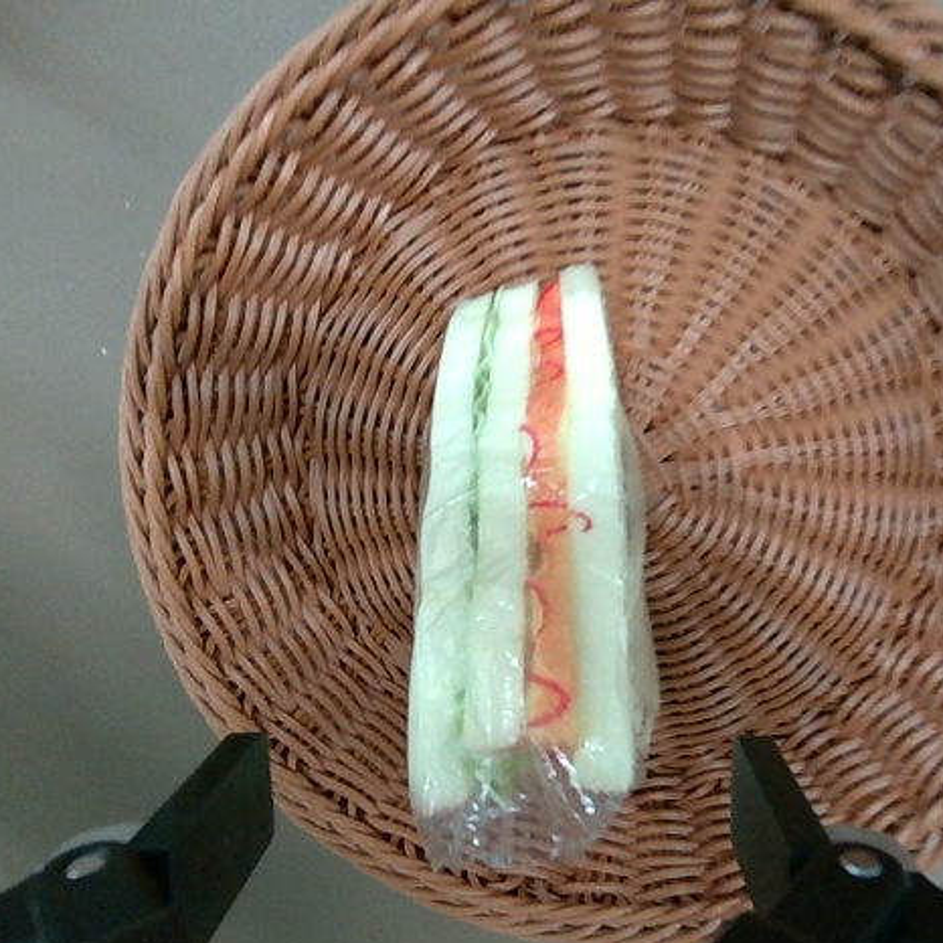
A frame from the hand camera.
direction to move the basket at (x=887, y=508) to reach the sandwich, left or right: left
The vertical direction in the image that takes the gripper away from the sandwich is down.
